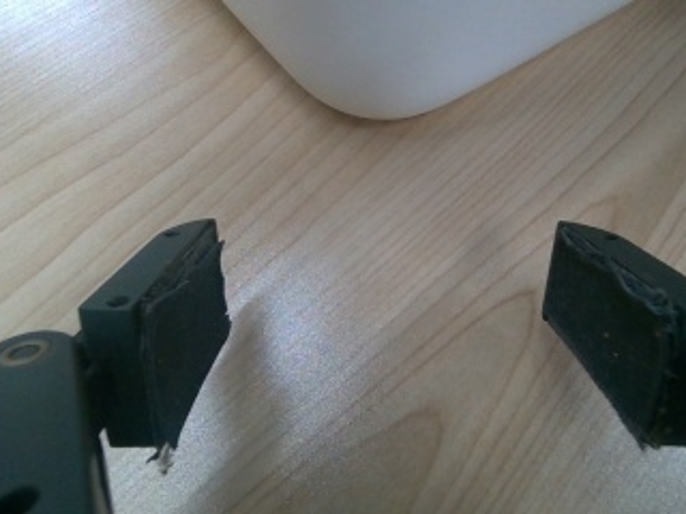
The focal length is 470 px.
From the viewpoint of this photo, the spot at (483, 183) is 13.4cm away.
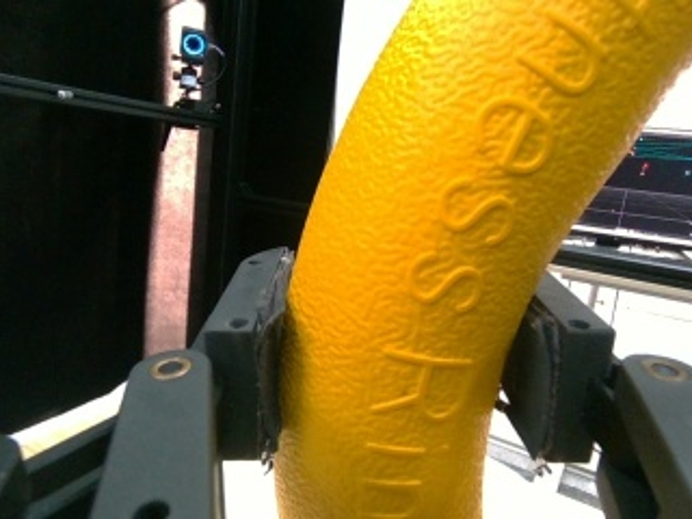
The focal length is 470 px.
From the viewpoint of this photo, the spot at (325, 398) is 7.5cm away.
